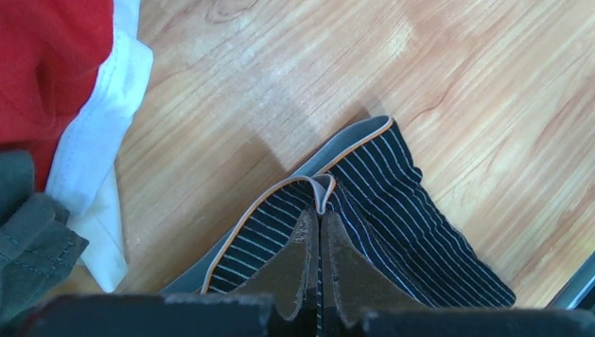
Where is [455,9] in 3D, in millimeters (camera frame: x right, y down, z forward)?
(84, -84, 213)

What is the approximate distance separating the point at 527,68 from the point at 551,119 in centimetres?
4.9

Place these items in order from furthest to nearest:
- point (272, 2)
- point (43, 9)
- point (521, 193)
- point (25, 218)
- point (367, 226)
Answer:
point (521, 193), point (367, 226), point (272, 2), point (25, 218), point (43, 9)

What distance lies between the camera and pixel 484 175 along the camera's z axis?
26.3cm

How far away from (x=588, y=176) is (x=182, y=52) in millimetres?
323

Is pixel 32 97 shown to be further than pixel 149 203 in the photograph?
No

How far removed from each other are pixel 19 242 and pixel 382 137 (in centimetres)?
15.1

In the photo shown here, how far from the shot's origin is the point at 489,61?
0.233 meters

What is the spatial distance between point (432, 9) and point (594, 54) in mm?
152

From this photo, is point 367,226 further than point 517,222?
No

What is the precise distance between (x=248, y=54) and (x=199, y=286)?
10.7 cm

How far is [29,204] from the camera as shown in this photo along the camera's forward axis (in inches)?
4.66

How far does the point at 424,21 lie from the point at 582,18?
0.432 ft

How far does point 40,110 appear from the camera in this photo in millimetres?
111

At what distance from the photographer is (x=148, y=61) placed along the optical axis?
0.141 meters

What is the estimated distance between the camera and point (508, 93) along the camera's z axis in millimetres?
248

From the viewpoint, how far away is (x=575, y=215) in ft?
1.061

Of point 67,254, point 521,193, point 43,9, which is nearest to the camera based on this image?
point 43,9

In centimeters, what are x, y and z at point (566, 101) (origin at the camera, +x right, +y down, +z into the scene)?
(18.9, -4.7, 27.3)

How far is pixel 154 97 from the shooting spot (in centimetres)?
16.7

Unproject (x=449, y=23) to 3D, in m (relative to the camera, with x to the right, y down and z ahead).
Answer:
(0.082, -0.078, 0.214)

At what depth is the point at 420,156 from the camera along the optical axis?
234mm

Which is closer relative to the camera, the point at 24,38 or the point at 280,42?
the point at 24,38
